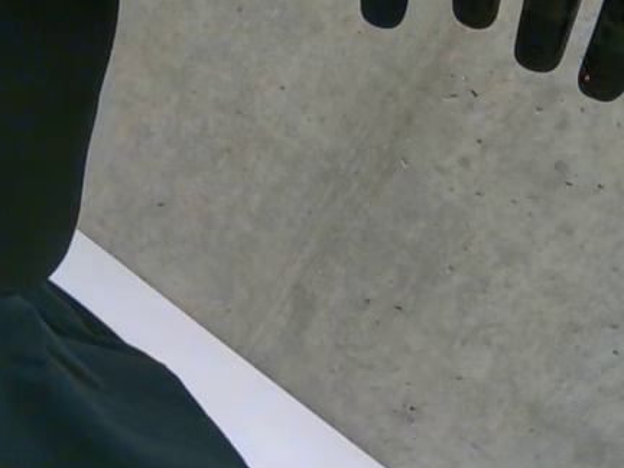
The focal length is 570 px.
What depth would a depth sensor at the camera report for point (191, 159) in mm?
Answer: 767 millimeters
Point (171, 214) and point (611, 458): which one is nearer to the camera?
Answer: point (611, 458)
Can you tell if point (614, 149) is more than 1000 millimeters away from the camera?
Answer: nope
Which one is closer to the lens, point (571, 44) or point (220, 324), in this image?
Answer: point (571, 44)
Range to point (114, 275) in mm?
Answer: 772 millimeters
